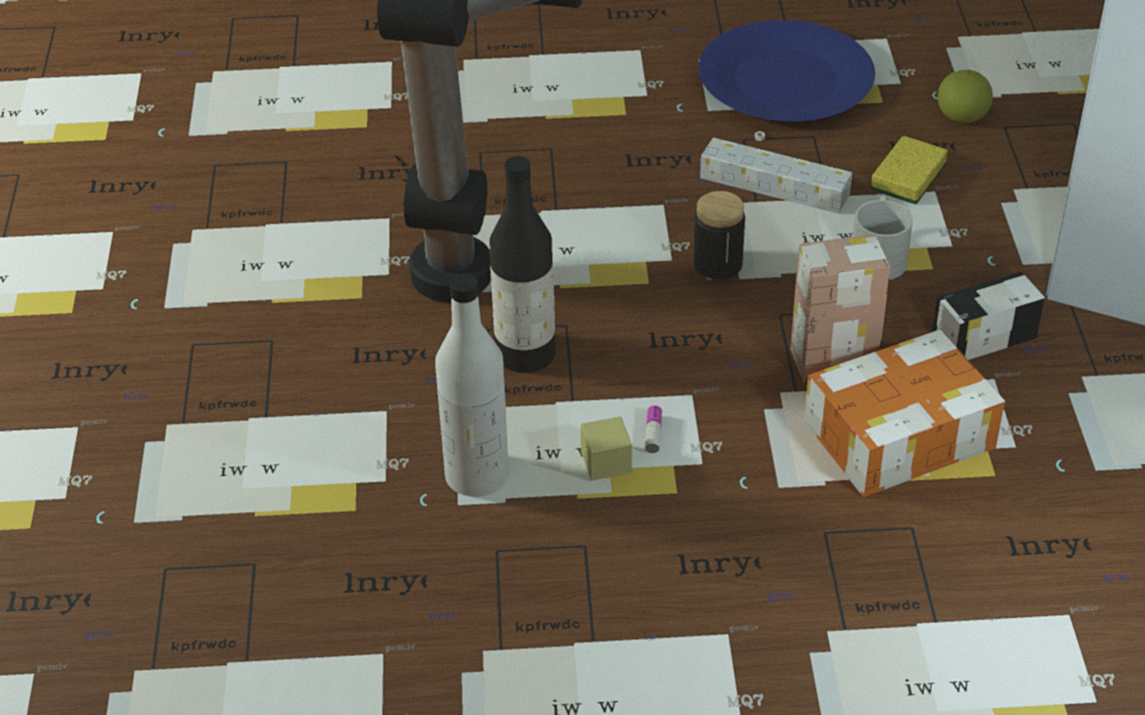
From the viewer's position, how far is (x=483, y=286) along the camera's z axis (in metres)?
2.549

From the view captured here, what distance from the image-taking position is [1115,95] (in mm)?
2295

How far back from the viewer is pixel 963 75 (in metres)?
2.776

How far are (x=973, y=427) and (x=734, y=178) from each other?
0.586m

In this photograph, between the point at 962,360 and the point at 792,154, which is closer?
the point at 962,360

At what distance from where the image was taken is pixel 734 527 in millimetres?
2247

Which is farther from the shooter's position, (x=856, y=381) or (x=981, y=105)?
(x=981, y=105)

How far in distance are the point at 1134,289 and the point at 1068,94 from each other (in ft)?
1.644

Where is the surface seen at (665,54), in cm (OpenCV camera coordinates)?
(14.1, -46.1, 295.3)

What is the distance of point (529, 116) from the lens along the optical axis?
9.320 feet

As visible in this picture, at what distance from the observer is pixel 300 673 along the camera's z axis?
2.103m

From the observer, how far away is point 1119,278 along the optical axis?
246.1cm

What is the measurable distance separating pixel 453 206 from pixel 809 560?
642mm

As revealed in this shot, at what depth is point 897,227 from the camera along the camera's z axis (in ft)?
8.465

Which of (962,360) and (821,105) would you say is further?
(821,105)

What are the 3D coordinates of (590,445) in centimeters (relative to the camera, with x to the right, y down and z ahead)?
(2.1, 10.3, 227.8)

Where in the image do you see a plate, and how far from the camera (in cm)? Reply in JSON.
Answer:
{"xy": [786, 70], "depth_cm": 291.0}

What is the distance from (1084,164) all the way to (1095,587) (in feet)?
1.755
